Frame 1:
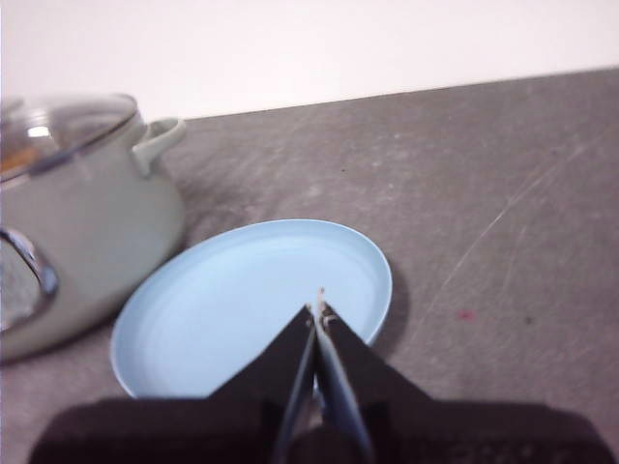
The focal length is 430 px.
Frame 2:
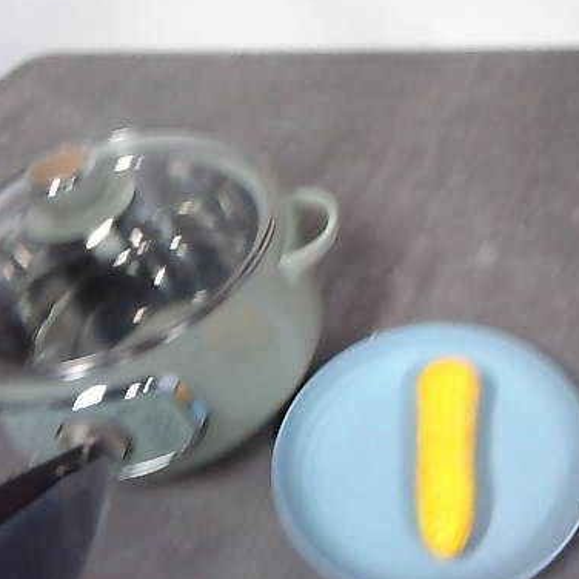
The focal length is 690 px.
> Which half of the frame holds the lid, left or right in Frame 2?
Left.
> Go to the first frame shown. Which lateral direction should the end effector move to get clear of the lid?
Right.
